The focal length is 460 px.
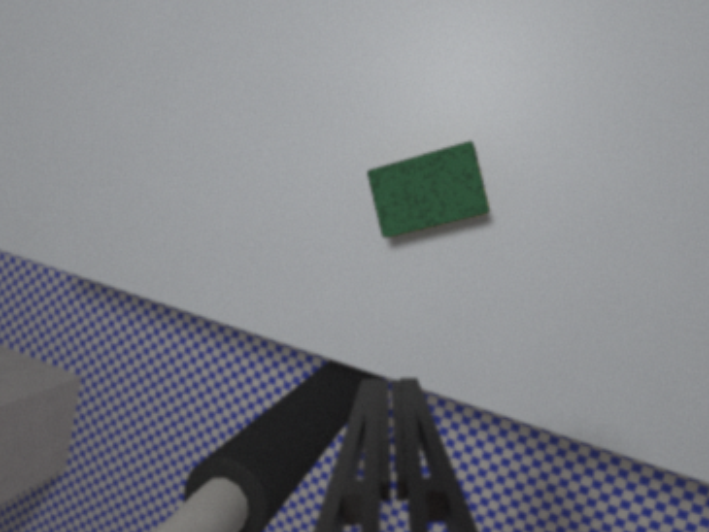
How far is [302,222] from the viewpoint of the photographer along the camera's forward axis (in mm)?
422

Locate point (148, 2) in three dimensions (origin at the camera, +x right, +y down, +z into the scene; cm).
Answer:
(-20.1, -25.9, 45.3)

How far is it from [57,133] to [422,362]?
1.466ft

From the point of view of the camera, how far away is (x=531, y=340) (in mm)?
368

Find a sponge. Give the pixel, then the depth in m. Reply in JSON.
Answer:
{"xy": [428, 191], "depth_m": 0.359}

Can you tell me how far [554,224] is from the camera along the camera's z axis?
13.92 inches

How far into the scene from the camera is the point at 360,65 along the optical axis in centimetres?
39.2

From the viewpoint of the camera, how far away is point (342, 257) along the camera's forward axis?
41.3cm

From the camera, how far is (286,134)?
1.376ft

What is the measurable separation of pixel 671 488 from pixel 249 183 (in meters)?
1.006

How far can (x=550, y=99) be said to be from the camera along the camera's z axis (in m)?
0.346

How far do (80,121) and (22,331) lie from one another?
1168 millimetres

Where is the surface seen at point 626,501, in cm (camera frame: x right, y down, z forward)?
(55.6, 48.2, 91.9)

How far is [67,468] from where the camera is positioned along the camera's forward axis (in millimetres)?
1381
